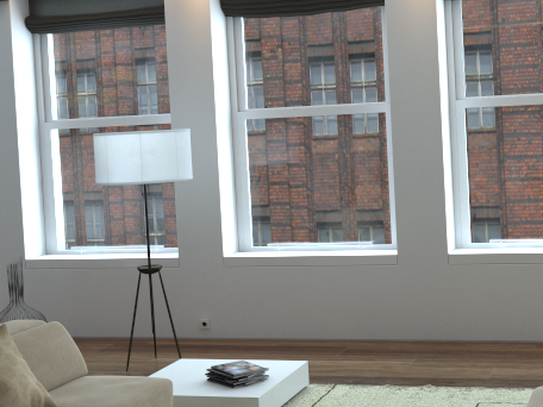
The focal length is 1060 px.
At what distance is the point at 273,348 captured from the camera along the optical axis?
8237 mm

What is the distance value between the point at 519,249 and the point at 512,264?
0.23 meters

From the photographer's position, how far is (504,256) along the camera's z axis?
25.7 feet

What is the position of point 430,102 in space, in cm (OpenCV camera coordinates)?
(120, -76, 792)

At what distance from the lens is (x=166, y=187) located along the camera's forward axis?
911cm

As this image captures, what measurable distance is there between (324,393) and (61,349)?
5.69 feet

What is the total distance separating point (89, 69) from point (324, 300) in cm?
294

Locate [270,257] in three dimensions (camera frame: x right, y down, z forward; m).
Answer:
(0.00, 0.43, 8.47)

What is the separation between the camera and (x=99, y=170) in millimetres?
7607

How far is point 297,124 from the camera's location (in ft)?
28.4

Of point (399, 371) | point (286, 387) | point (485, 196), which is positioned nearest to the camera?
point (286, 387)

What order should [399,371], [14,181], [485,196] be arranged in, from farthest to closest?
[14,181], [485,196], [399,371]

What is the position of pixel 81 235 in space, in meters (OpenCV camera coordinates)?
(-1.66, 0.27, 9.43)

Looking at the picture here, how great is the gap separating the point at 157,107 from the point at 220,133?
0.79 meters

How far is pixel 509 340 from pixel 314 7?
119 inches

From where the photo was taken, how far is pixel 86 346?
8751mm

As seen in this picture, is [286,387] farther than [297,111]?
No

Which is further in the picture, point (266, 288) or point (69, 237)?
point (69, 237)

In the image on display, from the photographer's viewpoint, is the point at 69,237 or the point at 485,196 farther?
the point at 69,237

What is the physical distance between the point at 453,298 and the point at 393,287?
1.54 ft

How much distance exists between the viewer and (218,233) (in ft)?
28.3

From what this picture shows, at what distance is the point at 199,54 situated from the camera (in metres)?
8.54

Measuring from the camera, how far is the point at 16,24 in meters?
9.17
